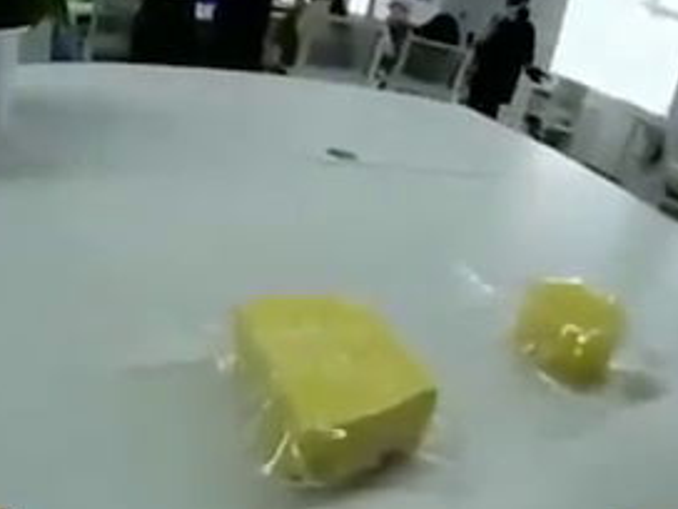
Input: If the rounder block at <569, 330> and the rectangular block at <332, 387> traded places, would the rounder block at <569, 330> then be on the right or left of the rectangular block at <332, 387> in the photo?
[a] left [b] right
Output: a
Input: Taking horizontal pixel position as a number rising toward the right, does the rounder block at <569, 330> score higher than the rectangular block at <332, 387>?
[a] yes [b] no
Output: a
